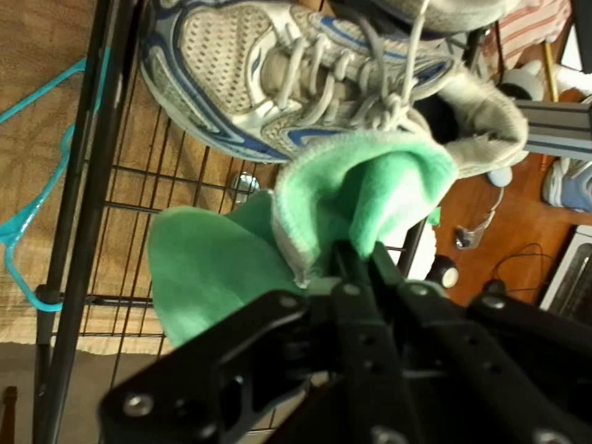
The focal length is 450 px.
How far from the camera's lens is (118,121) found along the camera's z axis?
283 mm

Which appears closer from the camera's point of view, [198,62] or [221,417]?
[221,417]

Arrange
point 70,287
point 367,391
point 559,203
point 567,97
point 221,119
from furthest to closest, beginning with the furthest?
point 559,203 > point 567,97 > point 70,287 > point 221,119 > point 367,391

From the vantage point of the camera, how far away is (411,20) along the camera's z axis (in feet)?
0.91

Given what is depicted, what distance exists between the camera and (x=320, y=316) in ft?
0.41

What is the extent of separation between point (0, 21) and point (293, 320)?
21.81 inches

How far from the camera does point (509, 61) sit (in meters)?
0.86

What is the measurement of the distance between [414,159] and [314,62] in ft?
0.43

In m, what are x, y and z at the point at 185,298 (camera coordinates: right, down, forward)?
(-0.044, 0.030, 0.178)

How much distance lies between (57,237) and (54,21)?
10.21 inches

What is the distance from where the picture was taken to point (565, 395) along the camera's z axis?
10.7 cm

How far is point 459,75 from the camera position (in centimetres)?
30.4

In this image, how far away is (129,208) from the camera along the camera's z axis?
0.55 meters

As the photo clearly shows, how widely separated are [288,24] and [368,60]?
0.174ft

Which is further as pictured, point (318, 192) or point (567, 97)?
point (567, 97)

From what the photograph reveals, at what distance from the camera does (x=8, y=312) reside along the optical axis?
576mm

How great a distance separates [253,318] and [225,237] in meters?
0.07

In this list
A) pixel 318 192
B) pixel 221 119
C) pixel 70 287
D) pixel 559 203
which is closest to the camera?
pixel 318 192

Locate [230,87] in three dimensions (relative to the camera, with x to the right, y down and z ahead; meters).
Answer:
(-0.038, -0.078, 0.261)

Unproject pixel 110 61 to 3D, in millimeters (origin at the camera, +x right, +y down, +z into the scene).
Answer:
(-115, -99, 275)

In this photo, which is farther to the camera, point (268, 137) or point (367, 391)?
point (268, 137)

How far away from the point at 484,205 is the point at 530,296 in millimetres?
336

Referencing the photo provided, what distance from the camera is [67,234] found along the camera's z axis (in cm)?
44.6
